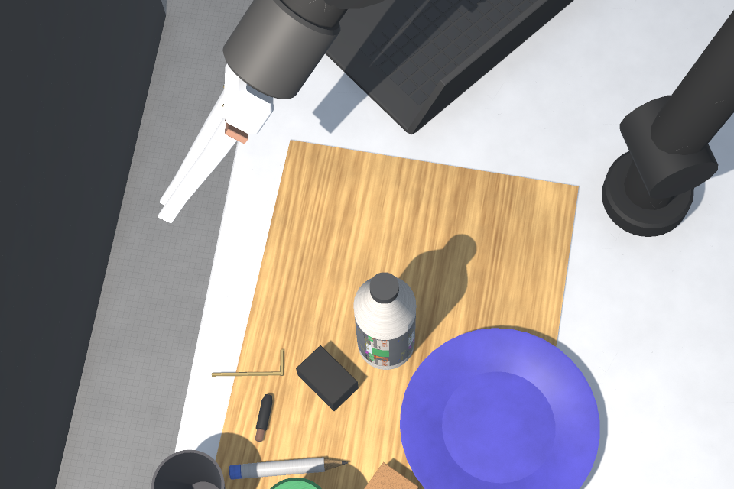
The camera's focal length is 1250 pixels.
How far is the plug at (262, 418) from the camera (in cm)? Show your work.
Physical size: about 5.5 cm
Edge pixels: (258, 441), (268, 394)
Apparent size = sqrt((268 - 258)^2 + (441 - 394)^2) = 48 px
Distance from the camera = focal length * physical size / apparent size = 1250 * 5.5 / 48 = 143.2 cm
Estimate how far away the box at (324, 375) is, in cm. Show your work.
Physical size: about 6.5 cm
Edge pixels: (307, 357), (347, 398)
Apparent size = sqrt((347 - 307)^2 + (398 - 357)^2) = 57 px
Distance from the camera = focal length * physical size / apparent size = 1250 * 6.5 / 57 = 142.5 cm
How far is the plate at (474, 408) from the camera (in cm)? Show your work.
Physical size: about 22.2 cm
Edge pixels: (401, 408), (597, 408)
Apparent size = 597 - 401 = 196 px
Distance from the camera = focal length * physical size / apparent size = 1250 * 22.2 / 196 = 141.6 cm
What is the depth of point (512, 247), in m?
1.51
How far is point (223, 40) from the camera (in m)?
2.46
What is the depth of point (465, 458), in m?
1.41
